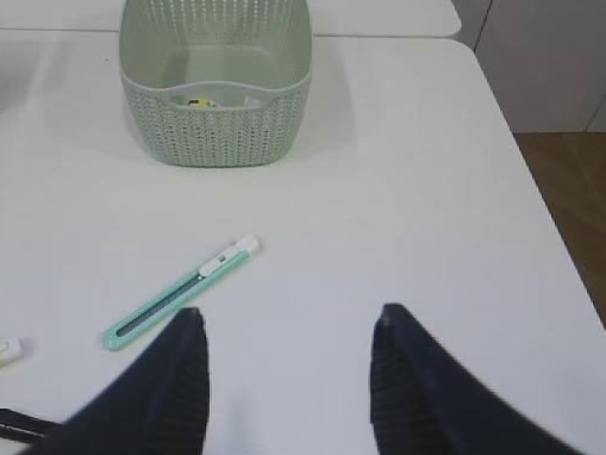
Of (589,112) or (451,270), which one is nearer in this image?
(451,270)

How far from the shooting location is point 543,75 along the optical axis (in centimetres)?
148.0

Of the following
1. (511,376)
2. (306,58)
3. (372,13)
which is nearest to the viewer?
(511,376)

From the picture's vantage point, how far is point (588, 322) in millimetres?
425

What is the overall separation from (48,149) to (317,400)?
0.312 m

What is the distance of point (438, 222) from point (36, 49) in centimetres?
43.3

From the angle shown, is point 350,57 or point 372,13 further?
point 372,13

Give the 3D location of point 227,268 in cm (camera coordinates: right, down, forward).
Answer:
(-5.4, 3.0, 42.3)

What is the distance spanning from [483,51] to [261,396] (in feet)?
4.092

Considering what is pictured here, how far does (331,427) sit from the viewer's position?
36.5 centimetres

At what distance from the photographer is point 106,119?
1.723ft

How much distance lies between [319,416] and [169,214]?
0.637 ft

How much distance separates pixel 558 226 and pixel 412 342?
1.458 meters

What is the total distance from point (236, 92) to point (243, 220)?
0.333 feet

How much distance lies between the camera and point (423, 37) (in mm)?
646

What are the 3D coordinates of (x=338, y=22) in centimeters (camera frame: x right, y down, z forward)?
(4.1, -23.3, 65.5)

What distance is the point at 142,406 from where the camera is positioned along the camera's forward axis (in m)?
0.081

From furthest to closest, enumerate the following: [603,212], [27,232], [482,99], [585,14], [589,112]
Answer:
[589,112] > [603,212] > [585,14] > [482,99] > [27,232]

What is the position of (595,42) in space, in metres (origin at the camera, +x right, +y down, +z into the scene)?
(0.702, -0.445, 1.408)

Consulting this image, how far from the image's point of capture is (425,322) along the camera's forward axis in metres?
0.416

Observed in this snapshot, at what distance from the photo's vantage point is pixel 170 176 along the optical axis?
0.486 m

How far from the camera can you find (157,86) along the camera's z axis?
55.4 cm

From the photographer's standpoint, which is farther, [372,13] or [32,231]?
[372,13]
